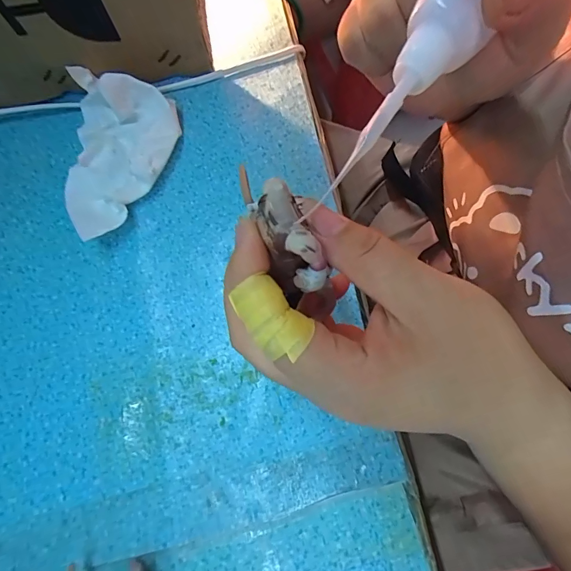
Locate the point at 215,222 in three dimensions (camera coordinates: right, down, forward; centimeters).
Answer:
(-4.8, -4.3, 25.7)

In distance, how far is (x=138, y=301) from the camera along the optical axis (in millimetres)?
244

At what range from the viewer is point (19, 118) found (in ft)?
0.939

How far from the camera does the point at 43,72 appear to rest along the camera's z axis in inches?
10.36

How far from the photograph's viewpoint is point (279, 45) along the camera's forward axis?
11.60 inches

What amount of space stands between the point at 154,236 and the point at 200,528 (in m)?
0.179

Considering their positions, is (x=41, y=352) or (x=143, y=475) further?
(x=41, y=352)

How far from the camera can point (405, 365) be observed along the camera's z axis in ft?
0.410

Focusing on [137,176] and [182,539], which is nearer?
[182,539]

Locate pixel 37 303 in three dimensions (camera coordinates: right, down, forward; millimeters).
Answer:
(-162, 12, 247)

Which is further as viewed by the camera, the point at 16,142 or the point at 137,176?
the point at 16,142

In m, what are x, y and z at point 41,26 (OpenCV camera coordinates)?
(-0.149, -0.158, 0.229)

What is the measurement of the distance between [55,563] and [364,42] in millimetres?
304

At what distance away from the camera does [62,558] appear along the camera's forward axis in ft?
0.677

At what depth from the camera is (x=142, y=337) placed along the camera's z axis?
0.238m

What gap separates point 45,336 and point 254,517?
17.0 cm

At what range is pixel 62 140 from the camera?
0.279 metres

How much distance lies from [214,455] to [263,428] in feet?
0.106

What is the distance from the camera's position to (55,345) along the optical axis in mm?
239

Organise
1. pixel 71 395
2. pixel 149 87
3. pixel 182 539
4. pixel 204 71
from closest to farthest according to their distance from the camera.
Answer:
pixel 182 539 < pixel 71 395 < pixel 149 87 < pixel 204 71

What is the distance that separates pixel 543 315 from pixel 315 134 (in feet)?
0.615

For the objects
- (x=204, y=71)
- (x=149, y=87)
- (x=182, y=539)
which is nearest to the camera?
(x=182, y=539)

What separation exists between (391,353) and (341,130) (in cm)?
44.1
